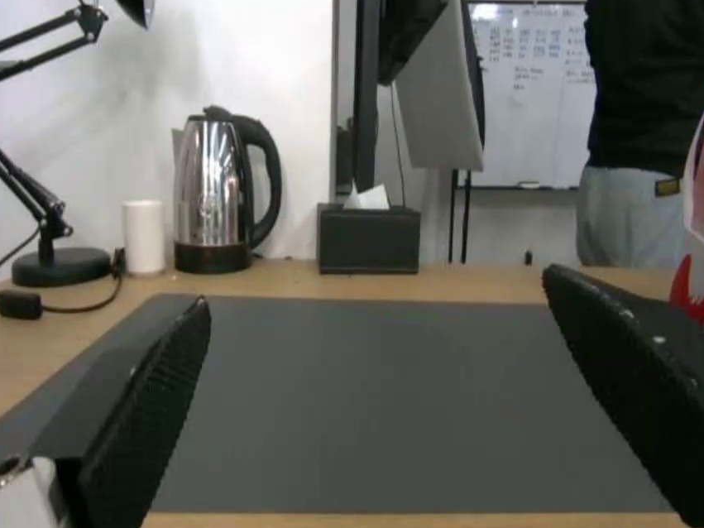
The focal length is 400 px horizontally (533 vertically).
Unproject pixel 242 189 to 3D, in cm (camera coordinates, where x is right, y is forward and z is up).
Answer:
(-20.5, 74.5, 10.4)

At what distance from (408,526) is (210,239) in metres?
0.583

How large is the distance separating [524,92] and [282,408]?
2.678 meters

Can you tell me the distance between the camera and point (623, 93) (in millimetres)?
1064

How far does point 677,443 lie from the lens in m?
0.077

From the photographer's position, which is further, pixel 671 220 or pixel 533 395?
pixel 671 220

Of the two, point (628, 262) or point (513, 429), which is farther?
point (628, 262)

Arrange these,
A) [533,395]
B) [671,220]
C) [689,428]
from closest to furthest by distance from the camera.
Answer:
[689,428], [533,395], [671,220]

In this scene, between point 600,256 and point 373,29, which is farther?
point 600,256

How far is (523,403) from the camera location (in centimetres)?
37.7

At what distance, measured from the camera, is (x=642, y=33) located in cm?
99.7

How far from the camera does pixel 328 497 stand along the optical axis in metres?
0.247

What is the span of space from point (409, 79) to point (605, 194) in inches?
40.29

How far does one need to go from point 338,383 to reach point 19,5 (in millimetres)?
887

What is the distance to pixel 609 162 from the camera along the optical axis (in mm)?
1134

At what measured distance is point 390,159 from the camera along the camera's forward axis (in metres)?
2.922

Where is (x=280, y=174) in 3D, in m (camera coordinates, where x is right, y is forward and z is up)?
(-0.142, 0.783, 0.132)

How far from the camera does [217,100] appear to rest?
0.812 meters

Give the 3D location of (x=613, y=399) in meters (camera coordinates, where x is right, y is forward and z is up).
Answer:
(0.060, 0.094, -0.023)

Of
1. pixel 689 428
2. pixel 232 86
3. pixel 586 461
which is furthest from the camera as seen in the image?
pixel 232 86

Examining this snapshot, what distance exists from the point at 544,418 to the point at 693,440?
0.311m

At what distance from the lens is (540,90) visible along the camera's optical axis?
256.9 cm

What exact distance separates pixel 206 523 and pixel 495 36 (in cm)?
276.1
